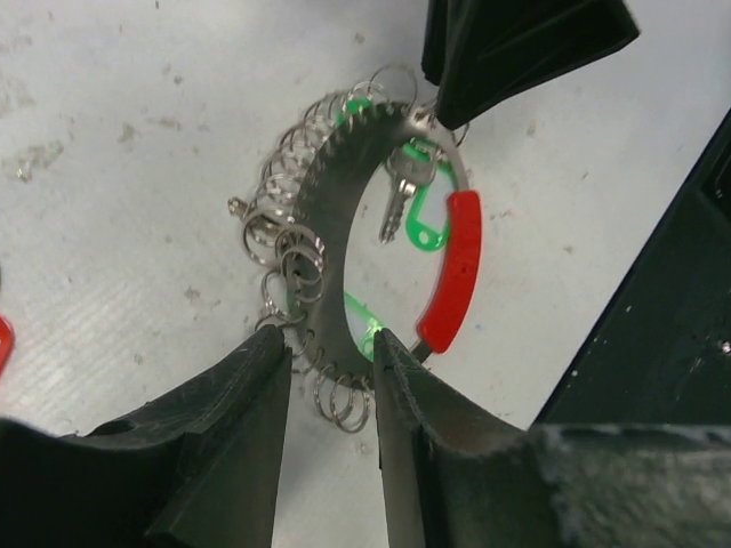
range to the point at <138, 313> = 0.18 m.
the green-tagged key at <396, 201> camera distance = 0.23 m.
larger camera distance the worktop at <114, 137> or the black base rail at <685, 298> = The black base rail.
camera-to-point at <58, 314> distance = 0.17 m.
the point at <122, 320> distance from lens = 0.17 m.
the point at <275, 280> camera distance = 0.20 m.
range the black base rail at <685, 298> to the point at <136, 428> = 0.32 m.
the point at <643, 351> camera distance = 0.28 m.
